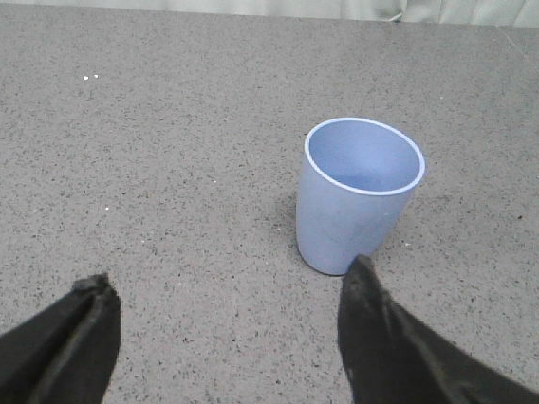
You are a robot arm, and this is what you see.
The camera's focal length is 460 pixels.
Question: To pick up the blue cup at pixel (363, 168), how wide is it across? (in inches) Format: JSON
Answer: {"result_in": 2.9}

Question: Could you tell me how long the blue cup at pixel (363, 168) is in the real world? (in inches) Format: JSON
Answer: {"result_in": 4.6}

